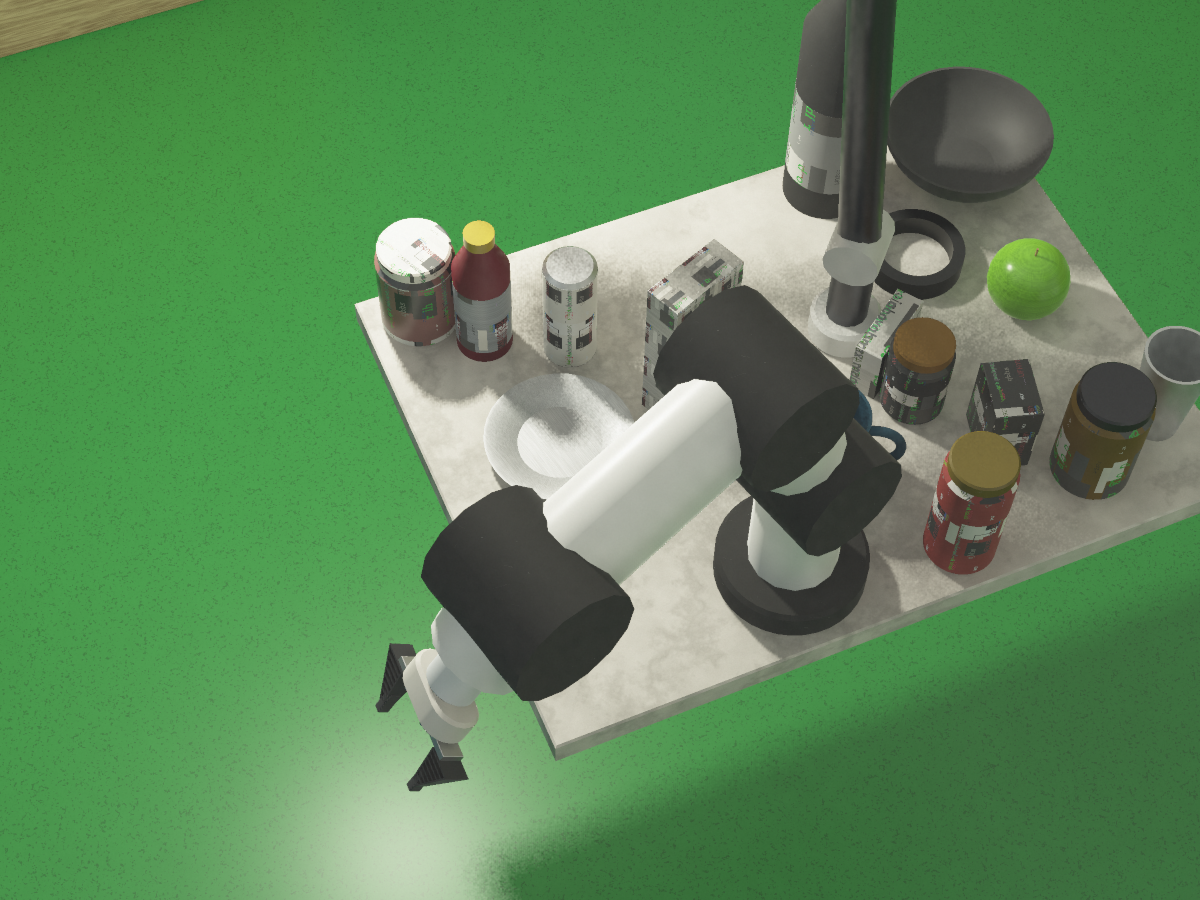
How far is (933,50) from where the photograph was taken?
131.69 inches

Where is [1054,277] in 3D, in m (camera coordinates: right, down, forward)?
(0.450, -0.171, 2.032)

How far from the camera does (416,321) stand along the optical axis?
2.018m

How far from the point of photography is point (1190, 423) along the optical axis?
2.021m

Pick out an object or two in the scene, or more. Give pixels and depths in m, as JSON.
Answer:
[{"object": "bottle", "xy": [482, 295], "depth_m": 1.960}]

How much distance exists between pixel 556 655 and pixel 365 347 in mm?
1575

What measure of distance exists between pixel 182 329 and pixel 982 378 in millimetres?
1452

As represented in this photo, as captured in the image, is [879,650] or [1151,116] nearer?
[879,650]

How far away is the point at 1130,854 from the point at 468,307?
1190mm

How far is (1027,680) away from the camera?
2717 mm

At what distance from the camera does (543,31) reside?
3.358 metres

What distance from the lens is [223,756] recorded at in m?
2.643

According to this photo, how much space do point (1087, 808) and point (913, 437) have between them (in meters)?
0.832

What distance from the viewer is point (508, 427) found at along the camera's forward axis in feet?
6.549

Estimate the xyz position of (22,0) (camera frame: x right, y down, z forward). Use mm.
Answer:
(-910, -708, 3232)

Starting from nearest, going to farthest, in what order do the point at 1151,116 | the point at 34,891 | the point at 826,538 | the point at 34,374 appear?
the point at 826,538 < the point at 34,891 < the point at 34,374 < the point at 1151,116

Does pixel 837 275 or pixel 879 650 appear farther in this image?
pixel 879 650

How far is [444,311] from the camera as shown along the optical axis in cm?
202.3
